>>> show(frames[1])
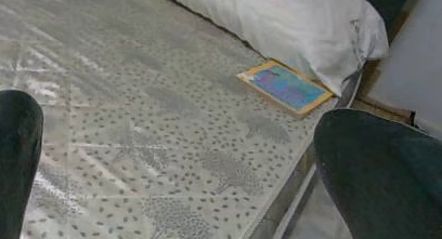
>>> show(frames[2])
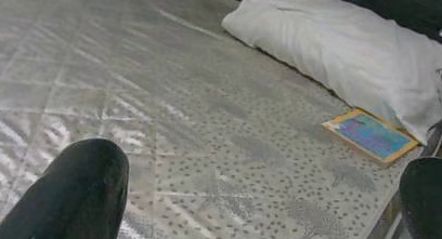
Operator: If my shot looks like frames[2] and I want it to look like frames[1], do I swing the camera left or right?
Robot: right
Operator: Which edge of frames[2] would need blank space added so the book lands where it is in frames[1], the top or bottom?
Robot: bottom
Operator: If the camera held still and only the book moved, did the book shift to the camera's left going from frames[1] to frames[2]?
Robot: no
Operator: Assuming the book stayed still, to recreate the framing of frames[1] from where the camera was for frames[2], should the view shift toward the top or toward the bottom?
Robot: toward the bottom
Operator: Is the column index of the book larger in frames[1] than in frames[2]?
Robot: no
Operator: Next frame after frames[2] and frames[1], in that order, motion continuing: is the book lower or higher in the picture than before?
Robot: higher
